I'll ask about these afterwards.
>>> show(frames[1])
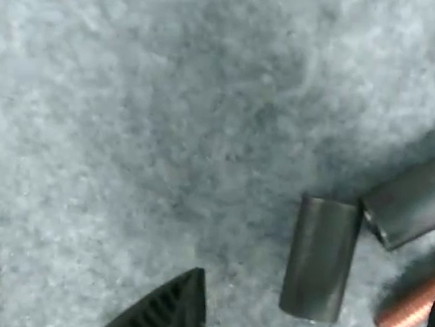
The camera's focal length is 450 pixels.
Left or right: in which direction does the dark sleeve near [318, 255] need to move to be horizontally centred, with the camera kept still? left
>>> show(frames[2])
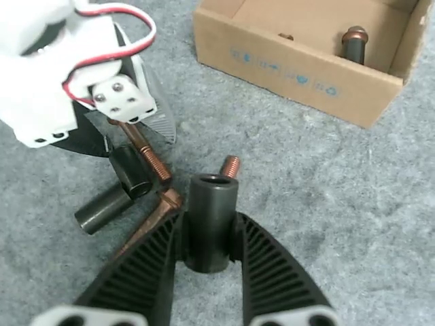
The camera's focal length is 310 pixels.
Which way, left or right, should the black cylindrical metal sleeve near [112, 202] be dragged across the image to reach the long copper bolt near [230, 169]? right
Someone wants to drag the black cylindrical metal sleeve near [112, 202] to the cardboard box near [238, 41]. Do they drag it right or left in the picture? right
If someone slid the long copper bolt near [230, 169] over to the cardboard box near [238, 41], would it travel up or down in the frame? up
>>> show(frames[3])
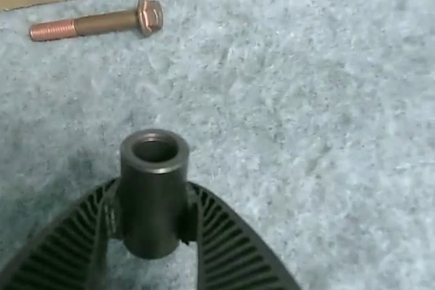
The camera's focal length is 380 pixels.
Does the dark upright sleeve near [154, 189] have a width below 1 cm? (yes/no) No
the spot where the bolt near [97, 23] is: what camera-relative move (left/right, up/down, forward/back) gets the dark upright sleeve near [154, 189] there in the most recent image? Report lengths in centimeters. left: 3.6, up: 7.1 and forward: 10.3
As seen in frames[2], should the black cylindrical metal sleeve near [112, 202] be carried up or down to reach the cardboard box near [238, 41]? up
